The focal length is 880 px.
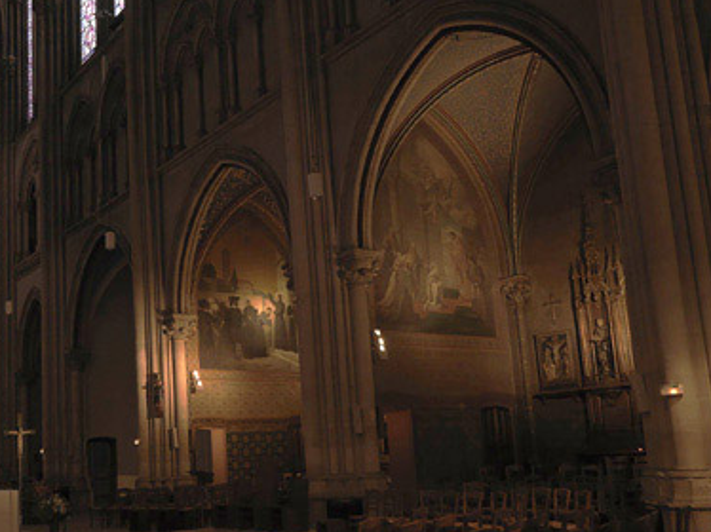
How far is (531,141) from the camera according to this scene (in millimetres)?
22494

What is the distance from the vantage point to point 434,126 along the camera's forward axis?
869 inches

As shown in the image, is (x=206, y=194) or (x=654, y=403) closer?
(x=654, y=403)

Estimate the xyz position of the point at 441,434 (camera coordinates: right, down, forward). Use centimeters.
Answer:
(200, 399, 2104)

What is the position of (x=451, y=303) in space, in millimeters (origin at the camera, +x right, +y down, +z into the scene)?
(2290, 941, 22156)

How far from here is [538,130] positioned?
73.3ft

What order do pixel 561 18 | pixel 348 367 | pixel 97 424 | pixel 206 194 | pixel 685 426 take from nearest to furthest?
pixel 685 426 → pixel 561 18 → pixel 348 367 → pixel 206 194 → pixel 97 424

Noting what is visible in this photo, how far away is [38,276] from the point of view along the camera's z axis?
85.7 ft

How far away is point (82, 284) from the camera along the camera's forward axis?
2460cm

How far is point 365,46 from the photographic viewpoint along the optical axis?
1607 centimetres

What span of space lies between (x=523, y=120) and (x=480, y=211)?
2472mm

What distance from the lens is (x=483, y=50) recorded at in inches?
664

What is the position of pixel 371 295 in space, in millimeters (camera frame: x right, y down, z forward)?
(332, 693, 20396)

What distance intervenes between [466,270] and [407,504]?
8086 mm

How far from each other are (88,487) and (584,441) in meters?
13.1

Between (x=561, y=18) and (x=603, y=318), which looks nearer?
(x=561, y=18)

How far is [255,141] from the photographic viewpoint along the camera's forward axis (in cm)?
1837

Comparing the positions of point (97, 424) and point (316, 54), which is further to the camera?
point (97, 424)

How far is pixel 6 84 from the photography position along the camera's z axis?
1128 inches

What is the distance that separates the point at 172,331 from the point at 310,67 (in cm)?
722

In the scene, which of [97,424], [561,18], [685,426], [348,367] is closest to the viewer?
[685,426]

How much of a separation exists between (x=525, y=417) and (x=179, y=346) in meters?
8.85

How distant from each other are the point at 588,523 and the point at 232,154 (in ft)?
39.0
